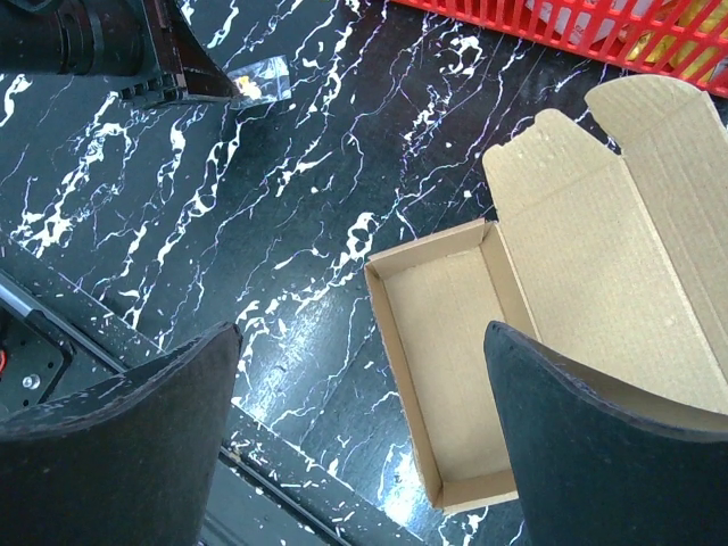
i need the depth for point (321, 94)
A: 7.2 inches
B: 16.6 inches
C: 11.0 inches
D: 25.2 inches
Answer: B
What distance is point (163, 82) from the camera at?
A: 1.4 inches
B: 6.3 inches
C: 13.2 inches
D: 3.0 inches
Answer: C
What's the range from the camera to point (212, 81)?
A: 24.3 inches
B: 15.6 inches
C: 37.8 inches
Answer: B
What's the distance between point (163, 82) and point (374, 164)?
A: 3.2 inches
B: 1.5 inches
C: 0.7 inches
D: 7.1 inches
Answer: D
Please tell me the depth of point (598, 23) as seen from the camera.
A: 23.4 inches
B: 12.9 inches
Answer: B
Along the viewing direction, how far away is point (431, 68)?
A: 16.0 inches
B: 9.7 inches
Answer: A
